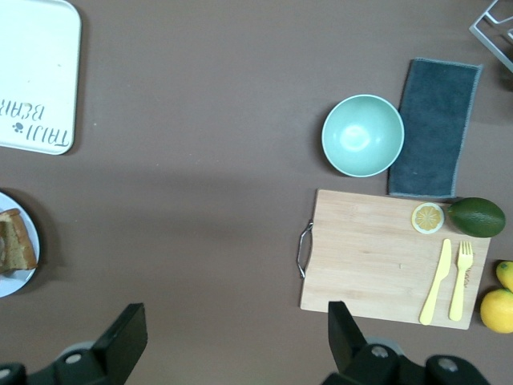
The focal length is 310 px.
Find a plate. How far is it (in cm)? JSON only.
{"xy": [13, 281], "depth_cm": 58.7}
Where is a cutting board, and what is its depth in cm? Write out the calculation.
Location: (371, 262)
Edge pixels: (311, 248), (482, 270)
Apparent span = √((482 - 311)² + (270 - 248)²) = 172 px
True span ≈ 32.5 cm
Depth = focal length × true span / apparent span = 310 × 32.5 / 172 = 58.6 cm
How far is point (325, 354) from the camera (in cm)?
61.7
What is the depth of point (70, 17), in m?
0.534
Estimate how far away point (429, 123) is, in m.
0.543
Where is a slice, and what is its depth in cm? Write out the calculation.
Location: (17, 257)
Edge pixels: (18, 210), (18, 269)
Apparent span = 269 - 210 = 59 px
True span ≈ 10.6 cm
Depth = focal length × true span / apparent span = 310 × 10.6 / 59 = 55.7 cm
